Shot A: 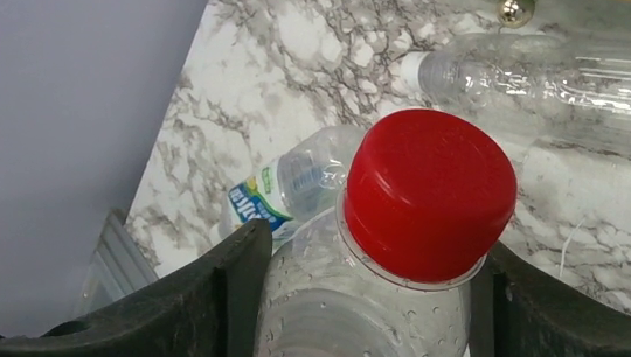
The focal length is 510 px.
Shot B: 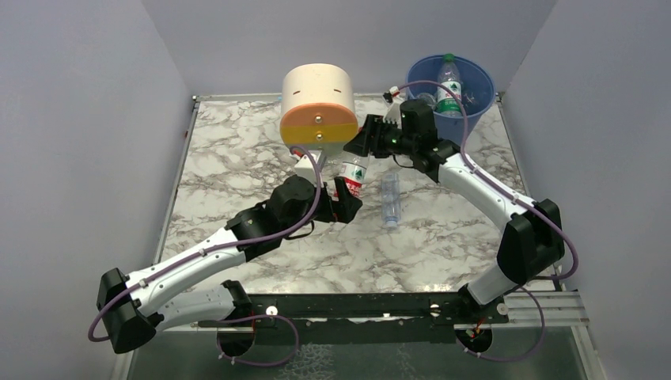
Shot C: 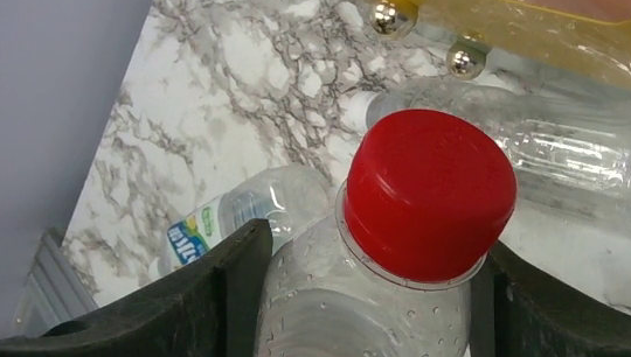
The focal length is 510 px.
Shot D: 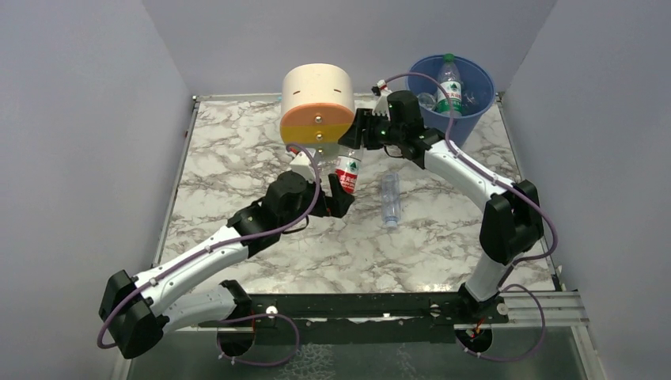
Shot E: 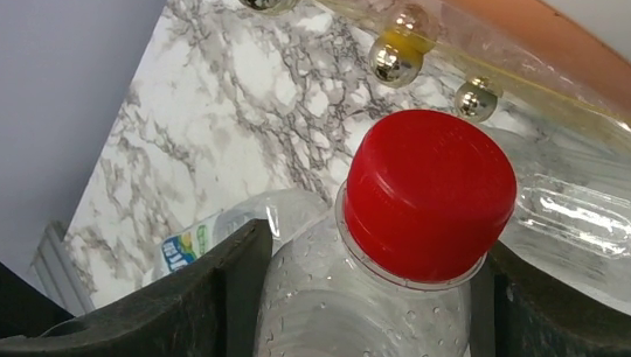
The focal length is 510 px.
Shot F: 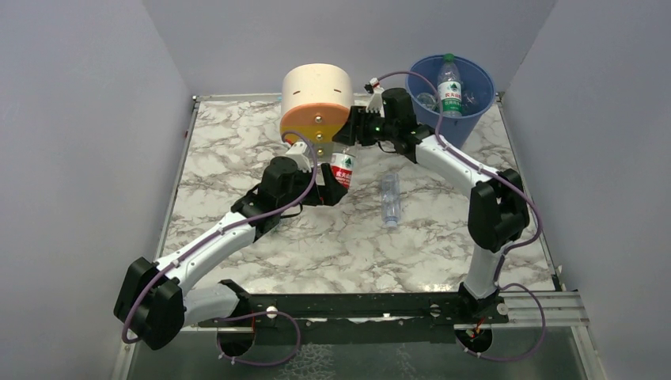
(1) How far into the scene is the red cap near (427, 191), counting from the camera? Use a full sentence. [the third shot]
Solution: The distance from the camera to the red cap near (427, 191) is 10.0 cm.
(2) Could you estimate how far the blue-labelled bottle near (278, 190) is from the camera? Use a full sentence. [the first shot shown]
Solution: The camera's distance to the blue-labelled bottle near (278, 190) comes out to 42.2 cm.
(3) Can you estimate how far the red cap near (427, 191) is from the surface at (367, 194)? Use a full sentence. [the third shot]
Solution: Going straight from the surface at (367, 194) to the red cap near (427, 191) covers 1.3 cm.
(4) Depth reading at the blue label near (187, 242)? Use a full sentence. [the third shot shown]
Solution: The image puts the blue label near (187, 242) at a depth of 43.2 cm.
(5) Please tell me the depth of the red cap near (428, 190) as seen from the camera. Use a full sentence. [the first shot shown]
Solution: The estimated depth of the red cap near (428, 190) from the camera is 9.9 cm.
